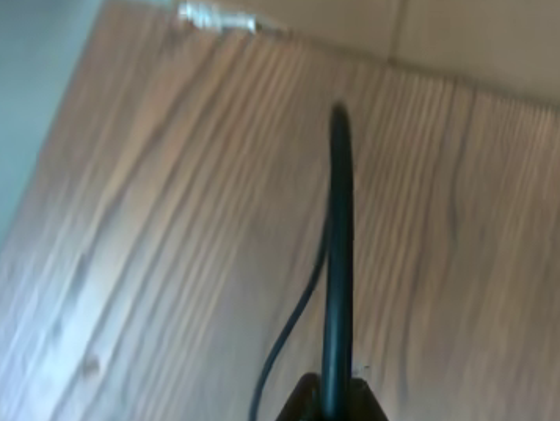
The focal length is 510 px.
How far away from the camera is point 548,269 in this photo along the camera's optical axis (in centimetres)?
28.8

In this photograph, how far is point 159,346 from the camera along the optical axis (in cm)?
31.3

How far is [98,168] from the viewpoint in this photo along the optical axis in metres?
0.345

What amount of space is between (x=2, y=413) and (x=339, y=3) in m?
0.312

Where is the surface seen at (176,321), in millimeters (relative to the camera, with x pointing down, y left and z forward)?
(67, 61, 315)

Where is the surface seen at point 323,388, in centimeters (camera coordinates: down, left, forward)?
(2.9, -0.7, 8.3)

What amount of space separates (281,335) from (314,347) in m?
0.021

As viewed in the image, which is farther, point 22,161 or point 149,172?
point 22,161

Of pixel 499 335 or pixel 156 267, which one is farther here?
pixel 156 267

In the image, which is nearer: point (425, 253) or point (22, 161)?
point (425, 253)

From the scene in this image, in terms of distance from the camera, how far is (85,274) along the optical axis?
1.084 feet

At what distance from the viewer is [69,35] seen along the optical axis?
1.184m

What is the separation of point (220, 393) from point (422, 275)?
138 millimetres

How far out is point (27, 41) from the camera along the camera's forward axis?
3.938ft

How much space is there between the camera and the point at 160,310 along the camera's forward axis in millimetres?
318

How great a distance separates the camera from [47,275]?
0.334 metres

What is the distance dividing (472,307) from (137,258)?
0.207 m
